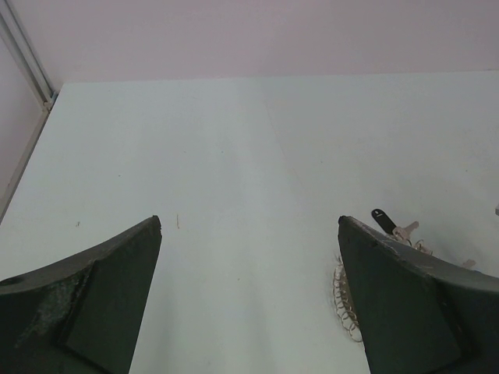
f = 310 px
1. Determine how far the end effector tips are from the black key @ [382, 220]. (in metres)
0.374
